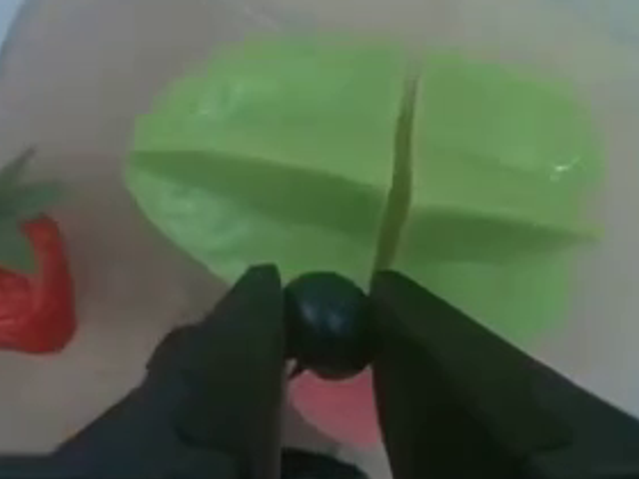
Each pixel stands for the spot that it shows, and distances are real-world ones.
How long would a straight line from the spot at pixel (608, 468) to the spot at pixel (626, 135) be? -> 11.3 cm
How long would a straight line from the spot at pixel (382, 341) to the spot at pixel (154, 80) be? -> 8.2 cm
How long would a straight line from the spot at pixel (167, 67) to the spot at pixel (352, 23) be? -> 3.9 cm
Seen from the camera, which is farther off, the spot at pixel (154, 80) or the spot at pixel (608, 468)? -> the spot at pixel (154, 80)
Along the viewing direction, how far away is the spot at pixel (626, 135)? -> 15.9 cm
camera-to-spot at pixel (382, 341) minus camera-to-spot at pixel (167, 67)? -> -5.1 cm
